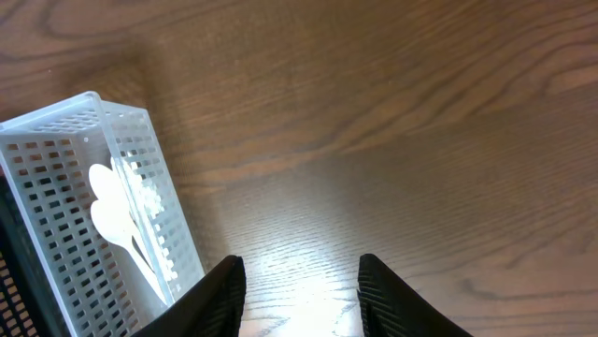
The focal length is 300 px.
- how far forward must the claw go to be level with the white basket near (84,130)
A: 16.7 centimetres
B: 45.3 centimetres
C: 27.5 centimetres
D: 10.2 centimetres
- C
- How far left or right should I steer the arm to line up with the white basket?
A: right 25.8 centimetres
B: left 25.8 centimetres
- B
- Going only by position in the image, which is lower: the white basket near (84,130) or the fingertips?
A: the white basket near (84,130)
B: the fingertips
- B
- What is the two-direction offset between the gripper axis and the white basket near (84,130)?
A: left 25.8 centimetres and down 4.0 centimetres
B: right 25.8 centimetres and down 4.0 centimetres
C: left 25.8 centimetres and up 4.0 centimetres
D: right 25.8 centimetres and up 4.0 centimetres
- A
